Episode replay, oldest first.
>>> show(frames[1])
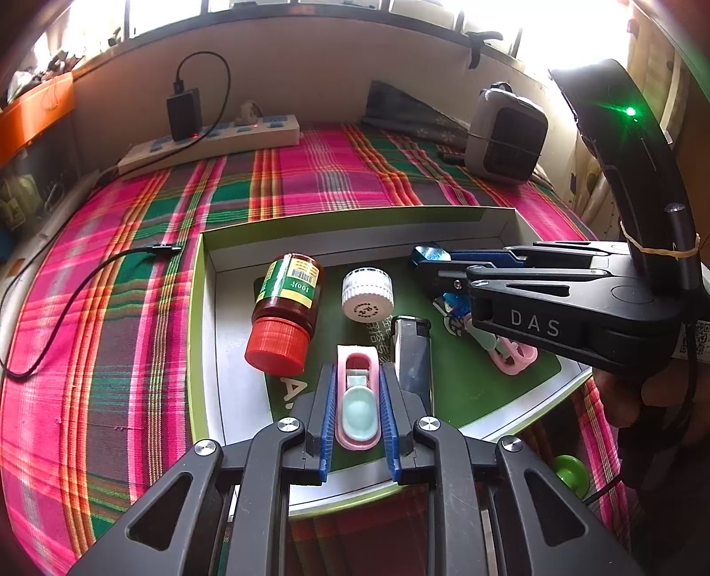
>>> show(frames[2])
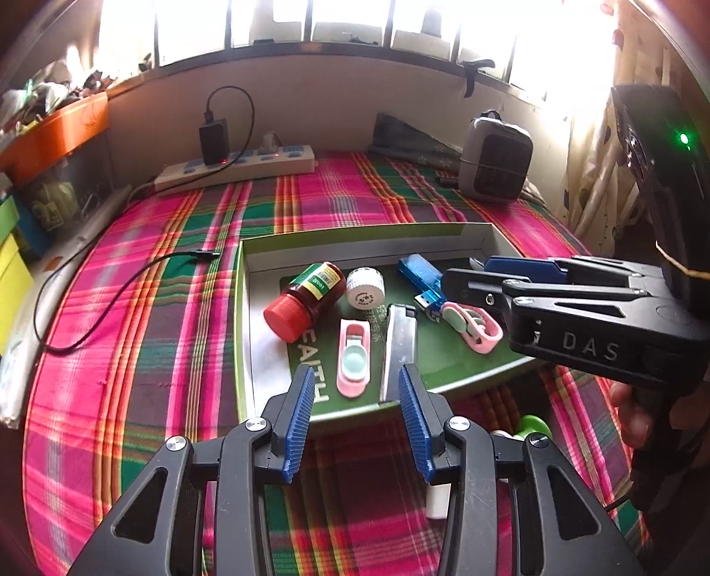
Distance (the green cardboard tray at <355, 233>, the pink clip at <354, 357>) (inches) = 4.4
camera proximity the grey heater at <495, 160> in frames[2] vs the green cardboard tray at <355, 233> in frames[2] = green cardboard tray
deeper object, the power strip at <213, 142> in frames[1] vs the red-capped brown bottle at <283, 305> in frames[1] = power strip
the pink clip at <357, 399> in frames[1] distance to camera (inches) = 4.1
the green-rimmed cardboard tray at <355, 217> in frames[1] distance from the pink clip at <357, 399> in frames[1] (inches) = 4.3
